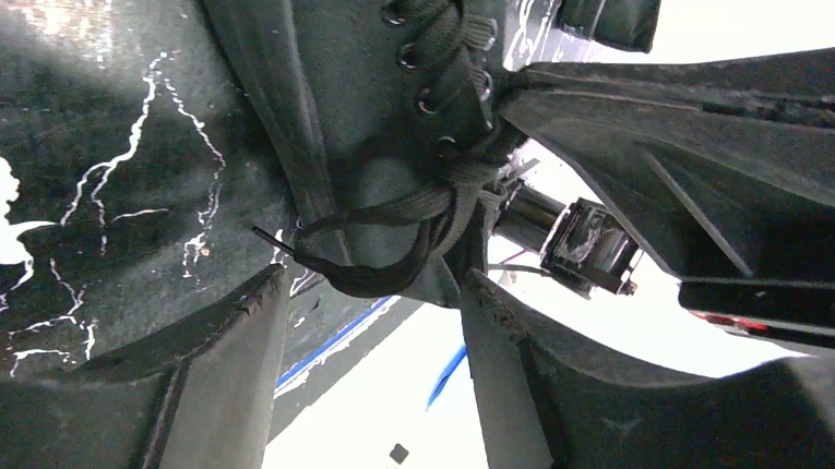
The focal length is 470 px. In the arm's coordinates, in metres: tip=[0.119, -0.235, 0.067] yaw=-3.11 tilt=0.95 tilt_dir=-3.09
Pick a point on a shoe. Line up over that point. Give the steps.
Shoe: pixel (358, 34)
Going straight down, the gripper lands at: (372, 275)
Gap right in the image ≈ 0.025 m (measured parallel to the ground, though from here the point appears left of the landing spot)
Gap up in the image ≈ 0.062 m
Image right, in the arm's axes = (cos(yaw), sin(yaw)) = (cos(-3.11), sin(-3.11)) = (-1.000, -0.032)
Image up, in the arm's axes = (-sin(yaw), cos(yaw)) = (0.032, -1.000)
Move = gap right · image right + gap up · image up = 0.025 · (-1.000, -0.032) + 0.062 · (0.032, -1.000) = (-0.023, -0.063) m
New position = tip + move = (0.119, -0.235) + (-0.023, -0.063) = (0.096, -0.298) m
Length of the move = √((-0.023)² + (-0.063)²) = 0.067 m
Already lined up (within 0.02 m)? 0.067 ≥ 0.02, so no
